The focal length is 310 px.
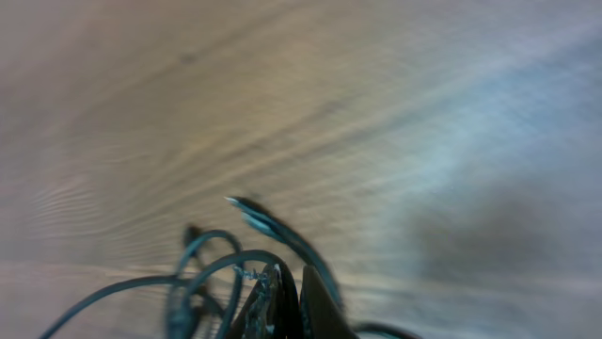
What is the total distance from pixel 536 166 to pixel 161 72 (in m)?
0.343

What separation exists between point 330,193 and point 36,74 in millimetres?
595

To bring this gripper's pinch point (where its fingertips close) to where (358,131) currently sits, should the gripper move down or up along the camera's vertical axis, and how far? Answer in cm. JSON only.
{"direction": "up", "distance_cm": 6.0}

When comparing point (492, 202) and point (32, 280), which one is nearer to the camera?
point (492, 202)

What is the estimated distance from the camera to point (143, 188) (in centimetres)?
33.9

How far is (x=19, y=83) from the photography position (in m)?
0.565

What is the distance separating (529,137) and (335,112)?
0.116 m

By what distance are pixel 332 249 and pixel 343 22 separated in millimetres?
163

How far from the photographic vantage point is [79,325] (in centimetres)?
40.0

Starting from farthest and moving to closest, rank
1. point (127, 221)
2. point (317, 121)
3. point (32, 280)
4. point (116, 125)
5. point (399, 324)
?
point (32, 280)
point (116, 125)
point (127, 221)
point (317, 121)
point (399, 324)

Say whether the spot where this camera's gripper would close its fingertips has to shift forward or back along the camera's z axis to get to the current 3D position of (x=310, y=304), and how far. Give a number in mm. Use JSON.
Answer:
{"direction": "back", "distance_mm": 28}

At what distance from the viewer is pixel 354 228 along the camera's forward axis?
209 millimetres

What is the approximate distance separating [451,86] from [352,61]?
0.069 metres

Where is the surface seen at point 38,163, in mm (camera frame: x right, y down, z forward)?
(-430, -7, 500)

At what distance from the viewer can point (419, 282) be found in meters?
0.185

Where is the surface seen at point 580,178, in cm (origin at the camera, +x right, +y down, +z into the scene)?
(13.9, 0.5, 14.9)

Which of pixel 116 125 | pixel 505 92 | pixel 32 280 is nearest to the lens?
pixel 505 92

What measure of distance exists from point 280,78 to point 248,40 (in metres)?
0.053

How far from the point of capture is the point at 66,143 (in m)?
0.449

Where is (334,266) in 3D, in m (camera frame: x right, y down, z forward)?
(0.025, 0.070, 0.215)

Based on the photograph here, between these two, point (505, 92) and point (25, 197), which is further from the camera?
point (25, 197)

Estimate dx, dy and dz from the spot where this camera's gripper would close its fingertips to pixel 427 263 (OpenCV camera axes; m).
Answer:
(0.078, 0.023, 0.088)

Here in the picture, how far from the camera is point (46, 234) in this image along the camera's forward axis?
1.534 ft

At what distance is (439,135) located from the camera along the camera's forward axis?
183mm

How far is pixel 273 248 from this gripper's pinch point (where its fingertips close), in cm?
15.2

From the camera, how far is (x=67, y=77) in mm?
458
